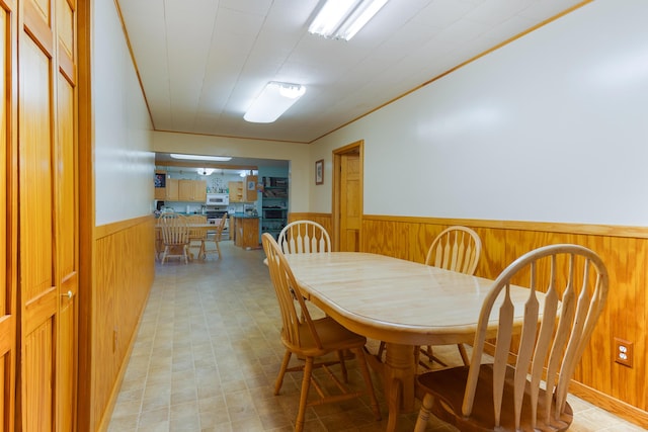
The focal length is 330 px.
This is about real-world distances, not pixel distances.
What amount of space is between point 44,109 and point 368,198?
137 inches

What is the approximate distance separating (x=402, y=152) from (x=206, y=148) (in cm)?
327

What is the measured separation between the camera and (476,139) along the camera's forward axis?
258cm

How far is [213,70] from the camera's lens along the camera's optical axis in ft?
9.43

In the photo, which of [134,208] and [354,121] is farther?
[354,121]

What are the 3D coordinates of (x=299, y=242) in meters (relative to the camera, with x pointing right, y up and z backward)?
(-0.21, -0.22, -2.80)

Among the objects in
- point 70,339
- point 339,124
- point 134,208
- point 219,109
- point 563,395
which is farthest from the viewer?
point 339,124

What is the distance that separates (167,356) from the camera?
2.29 m

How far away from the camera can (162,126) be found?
482 centimetres

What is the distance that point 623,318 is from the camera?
5.69 feet

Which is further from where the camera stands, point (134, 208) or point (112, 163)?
point (134, 208)

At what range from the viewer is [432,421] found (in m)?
1.63

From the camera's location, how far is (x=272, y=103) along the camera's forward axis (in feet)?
11.1

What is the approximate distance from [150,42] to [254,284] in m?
2.94

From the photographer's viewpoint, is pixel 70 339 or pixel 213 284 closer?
pixel 70 339

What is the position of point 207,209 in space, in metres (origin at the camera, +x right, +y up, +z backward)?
(-3.80, 0.20, -10.77)

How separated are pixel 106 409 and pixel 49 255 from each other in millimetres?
1033

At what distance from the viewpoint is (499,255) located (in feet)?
7.79

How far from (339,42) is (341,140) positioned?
2447 millimetres

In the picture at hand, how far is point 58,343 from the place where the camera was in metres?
1.06

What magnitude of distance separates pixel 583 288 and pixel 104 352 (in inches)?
76.5

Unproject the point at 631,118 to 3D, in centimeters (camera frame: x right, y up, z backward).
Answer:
(158, 50, -170)

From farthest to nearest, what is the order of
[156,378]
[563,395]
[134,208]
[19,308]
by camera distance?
[134,208]
[156,378]
[563,395]
[19,308]
